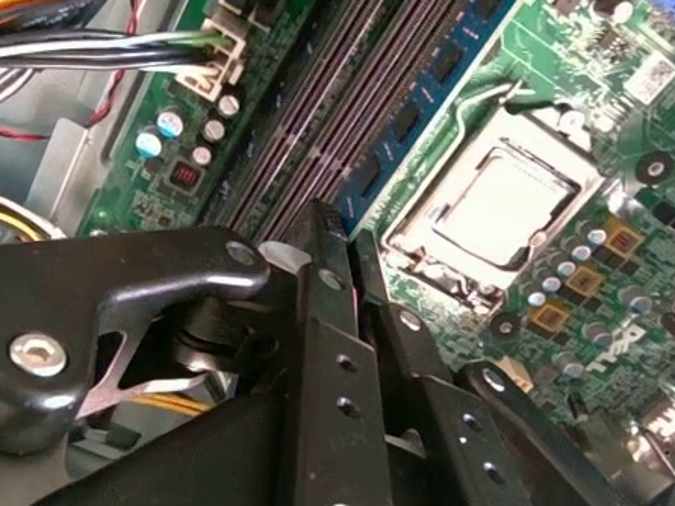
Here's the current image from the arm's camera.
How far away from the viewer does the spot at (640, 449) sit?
about 262 mm
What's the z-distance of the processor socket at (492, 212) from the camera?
about 205 mm
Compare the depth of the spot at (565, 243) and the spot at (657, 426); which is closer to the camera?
the spot at (565, 243)
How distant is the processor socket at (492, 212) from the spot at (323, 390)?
about 134 mm
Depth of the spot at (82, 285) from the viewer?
about 85 mm
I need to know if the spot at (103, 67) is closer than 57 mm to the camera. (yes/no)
no
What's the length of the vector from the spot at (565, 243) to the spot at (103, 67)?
about 160 mm
